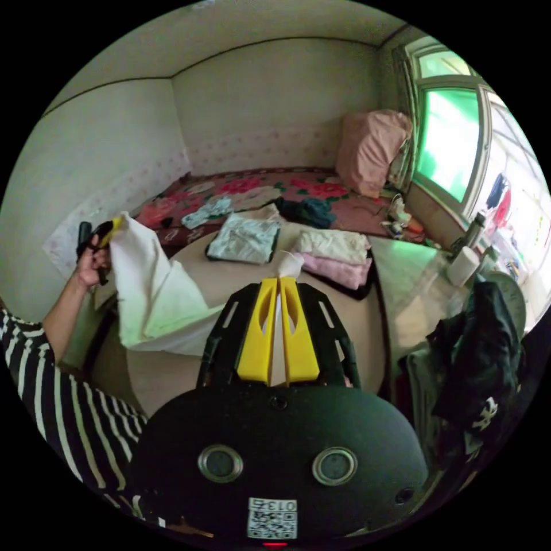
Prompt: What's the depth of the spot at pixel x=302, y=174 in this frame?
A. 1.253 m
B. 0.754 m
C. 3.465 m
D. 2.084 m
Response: D

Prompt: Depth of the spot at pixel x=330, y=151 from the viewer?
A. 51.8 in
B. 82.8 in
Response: B

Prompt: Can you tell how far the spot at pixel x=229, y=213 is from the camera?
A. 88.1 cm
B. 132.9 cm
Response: B

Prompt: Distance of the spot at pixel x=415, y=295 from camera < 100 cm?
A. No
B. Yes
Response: B

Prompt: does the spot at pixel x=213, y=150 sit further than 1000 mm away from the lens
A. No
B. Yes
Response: B

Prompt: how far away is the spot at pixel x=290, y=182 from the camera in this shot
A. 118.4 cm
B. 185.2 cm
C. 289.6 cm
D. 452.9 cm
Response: B

